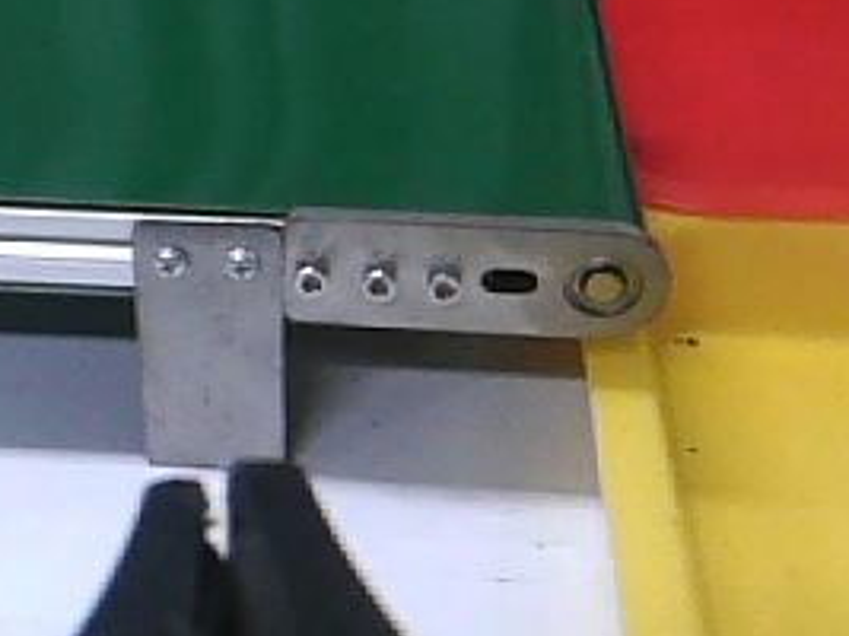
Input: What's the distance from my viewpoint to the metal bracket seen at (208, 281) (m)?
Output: 0.344 meters
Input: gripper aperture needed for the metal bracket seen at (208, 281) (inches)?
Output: 1.3 inches
